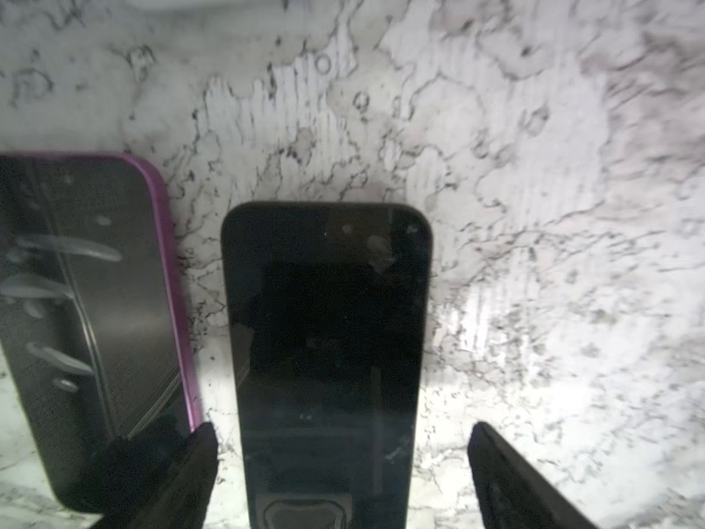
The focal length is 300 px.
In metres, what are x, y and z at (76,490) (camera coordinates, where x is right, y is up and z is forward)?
(-0.123, -0.094, 0.124)

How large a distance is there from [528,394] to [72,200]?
0.590 ft

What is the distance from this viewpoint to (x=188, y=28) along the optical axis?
0.09 meters

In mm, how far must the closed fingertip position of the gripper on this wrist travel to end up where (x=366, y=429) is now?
25

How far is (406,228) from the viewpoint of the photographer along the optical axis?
9.7 centimetres

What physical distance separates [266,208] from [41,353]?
103 millimetres

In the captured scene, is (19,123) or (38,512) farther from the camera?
(38,512)

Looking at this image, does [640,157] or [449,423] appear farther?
[449,423]

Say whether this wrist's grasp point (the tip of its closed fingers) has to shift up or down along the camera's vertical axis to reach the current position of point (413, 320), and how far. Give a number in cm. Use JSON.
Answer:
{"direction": "up", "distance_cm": 3.5}

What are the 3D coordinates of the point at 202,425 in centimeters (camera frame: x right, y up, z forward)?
(-4.6, -4.6, 8.7)

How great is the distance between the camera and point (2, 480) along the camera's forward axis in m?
0.13

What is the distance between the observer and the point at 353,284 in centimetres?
10.1

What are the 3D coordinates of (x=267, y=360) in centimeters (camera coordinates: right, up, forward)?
(-3.1, -3.3, 10.7)

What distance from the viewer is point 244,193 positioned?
0.10 meters

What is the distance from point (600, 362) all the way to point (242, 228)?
144 millimetres

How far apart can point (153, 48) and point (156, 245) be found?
0.06 m

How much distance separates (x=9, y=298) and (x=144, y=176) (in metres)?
0.07

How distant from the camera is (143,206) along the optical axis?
0.09 metres

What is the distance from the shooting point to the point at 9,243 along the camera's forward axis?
0.10 meters

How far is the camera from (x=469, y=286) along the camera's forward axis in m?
0.11

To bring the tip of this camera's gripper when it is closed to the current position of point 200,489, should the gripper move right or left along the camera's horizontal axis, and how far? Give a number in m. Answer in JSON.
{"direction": "left", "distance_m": 0.040}

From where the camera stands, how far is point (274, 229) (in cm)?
9.6

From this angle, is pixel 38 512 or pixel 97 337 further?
pixel 38 512

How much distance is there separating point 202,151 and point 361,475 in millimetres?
131

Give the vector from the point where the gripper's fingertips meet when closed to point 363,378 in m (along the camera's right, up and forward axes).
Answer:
(0.008, 0.014, 0.016)
